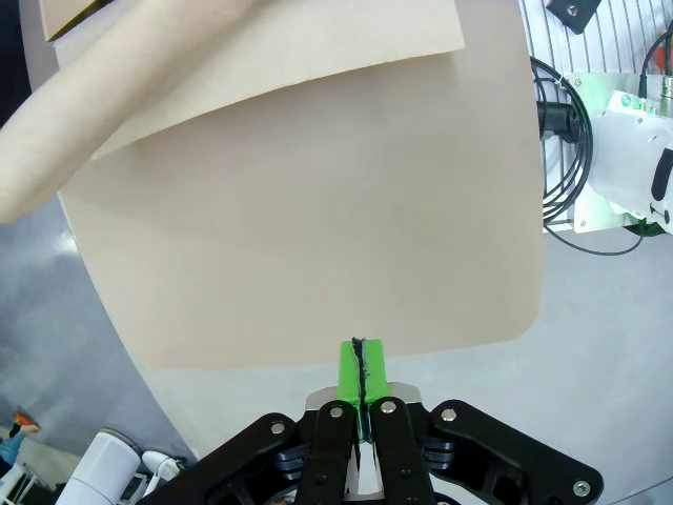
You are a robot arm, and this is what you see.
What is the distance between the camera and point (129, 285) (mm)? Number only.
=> 485
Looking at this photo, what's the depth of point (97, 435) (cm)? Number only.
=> 224.1
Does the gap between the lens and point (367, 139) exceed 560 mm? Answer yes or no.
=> no
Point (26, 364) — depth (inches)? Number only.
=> 85.0
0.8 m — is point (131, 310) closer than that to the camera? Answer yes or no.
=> yes
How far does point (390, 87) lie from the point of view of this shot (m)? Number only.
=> 0.338
